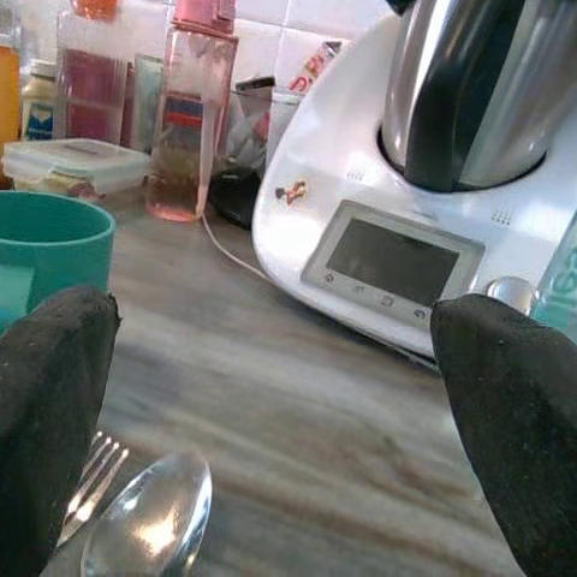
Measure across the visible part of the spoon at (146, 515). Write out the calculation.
Physical span ≈ 4.1 cm
Edges: (102, 515), (208, 515)
Span in the image = 208 − 102 = 106 px
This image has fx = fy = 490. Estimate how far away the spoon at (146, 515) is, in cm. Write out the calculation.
Distance = focal length × physical span ÷ span in the image = 490 × 4.1 ÷ 106 = 19.0 cm
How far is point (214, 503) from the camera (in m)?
0.224
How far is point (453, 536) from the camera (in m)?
0.232
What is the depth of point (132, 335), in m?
0.340
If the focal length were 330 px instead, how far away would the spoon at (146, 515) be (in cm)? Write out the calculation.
Distance = focal length × physical span ÷ span in the image = 330 × 4.1 ÷ 106 = 12.8 cm
